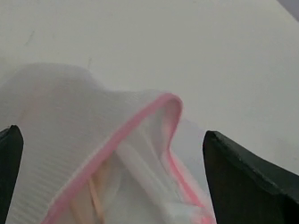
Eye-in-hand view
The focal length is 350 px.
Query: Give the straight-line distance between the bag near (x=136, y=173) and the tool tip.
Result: It's 147 millimeters.
